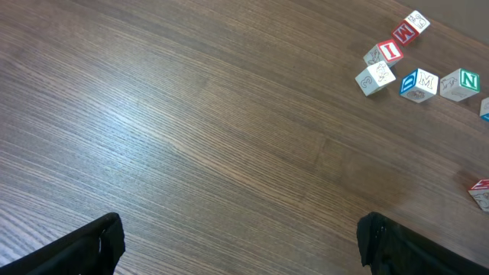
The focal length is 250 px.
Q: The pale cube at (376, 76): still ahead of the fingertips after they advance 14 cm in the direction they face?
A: Yes
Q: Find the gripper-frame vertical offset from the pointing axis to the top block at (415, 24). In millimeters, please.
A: up 64
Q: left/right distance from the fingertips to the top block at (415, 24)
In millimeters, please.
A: right 245
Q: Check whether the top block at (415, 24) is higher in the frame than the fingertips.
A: Yes
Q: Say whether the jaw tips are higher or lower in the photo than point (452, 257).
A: Higher
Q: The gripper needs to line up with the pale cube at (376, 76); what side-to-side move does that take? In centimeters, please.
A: right 16.8
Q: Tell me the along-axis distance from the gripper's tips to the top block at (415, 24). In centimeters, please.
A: 31.9
